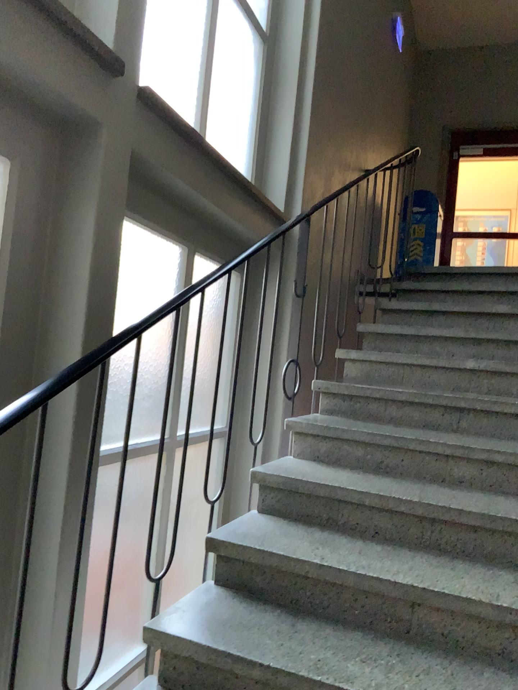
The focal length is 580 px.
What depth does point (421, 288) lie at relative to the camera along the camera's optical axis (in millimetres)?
3734

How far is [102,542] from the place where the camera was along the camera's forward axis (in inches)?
67.0

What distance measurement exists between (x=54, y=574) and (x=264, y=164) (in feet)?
7.77

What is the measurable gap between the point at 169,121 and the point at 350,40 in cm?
295

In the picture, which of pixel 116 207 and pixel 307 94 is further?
pixel 307 94

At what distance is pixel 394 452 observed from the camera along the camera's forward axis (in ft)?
7.43

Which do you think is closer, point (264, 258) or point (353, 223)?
point (264, 258)

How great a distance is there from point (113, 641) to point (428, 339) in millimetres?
2082

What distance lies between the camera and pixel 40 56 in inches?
54.2

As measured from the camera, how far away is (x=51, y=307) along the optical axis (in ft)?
5.32

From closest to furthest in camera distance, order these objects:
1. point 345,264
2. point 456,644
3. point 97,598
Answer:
point 456,644 < point 97,598 < point 345,264

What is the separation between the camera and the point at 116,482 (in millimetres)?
1722

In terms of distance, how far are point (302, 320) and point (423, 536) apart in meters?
1.14

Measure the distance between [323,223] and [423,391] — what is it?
92 cm

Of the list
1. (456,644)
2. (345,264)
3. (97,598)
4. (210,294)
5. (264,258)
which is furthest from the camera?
(345,264)

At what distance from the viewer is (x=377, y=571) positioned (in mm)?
1641

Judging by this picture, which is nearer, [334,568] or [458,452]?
[334,568]

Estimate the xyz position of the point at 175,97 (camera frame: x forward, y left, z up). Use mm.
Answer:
(2477, 355, 1033)

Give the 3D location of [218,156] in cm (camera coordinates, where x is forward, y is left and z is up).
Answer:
(231, 16, 72)

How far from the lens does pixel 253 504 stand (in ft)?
8.15

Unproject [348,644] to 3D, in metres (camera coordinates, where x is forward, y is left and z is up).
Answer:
(1.53, -0.24, -0.81)

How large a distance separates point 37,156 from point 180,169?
1.89 ft

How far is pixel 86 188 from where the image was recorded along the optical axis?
5.34ft
